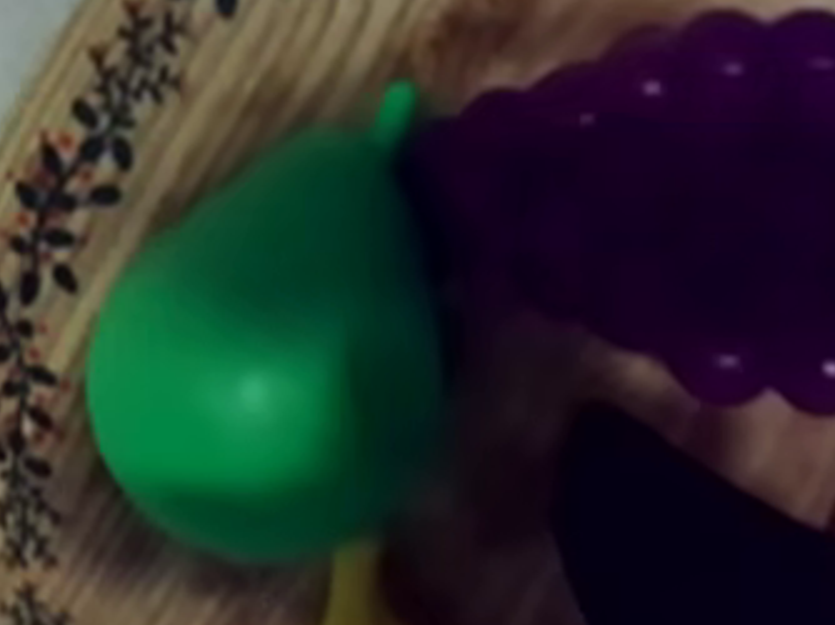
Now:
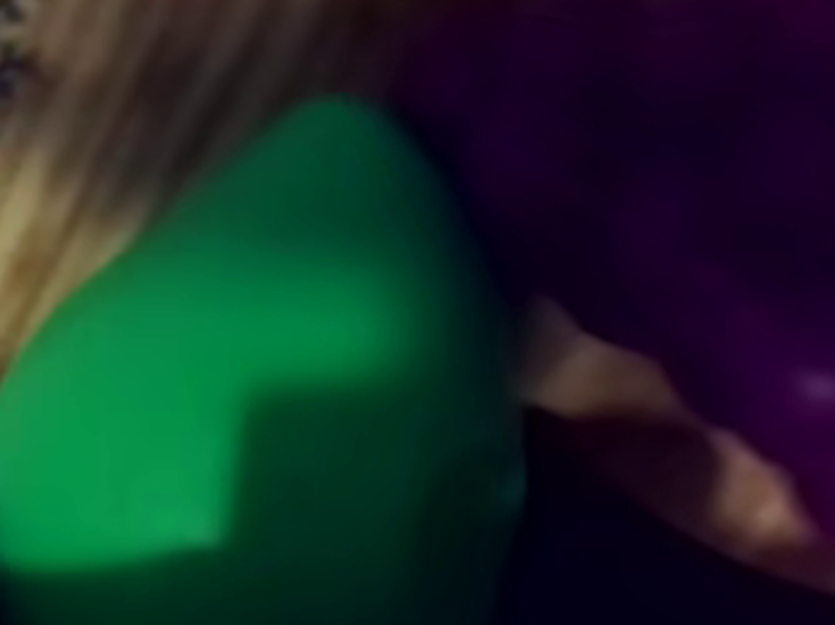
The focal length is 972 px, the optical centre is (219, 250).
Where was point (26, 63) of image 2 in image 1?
[175, 81]
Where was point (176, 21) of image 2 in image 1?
[278, 60]
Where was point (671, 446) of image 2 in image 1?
[593, 370]
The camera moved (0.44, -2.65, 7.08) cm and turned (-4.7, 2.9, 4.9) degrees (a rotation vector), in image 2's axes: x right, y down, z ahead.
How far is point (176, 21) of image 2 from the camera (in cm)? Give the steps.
Match in image 1: (278, 60)
Lens distortion: small
With the camera's turn undone = (278, 60) rotated by (4.7, -2.9, -4.9) degrees = (209, -26)
Parallax in y = -26 − 21 = -47 px
Pixels from centre = -26 − 250 = -276 px
Depth = (focal length × move down − pixels from centre × move ahead) ÷ parallax = (972 × (-2.65) − (-276) × 7.08) ÷ (-47) = (-2575.8 − (-1954.08)) ÷ (-47) = -621.72 ÷ (-47) = 13.2 cm
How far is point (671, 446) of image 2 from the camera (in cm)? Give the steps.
Match in image 1: (593, 370)
Lens distortion: too large to triangulate
Depth by eye ≈ 13.2 cm
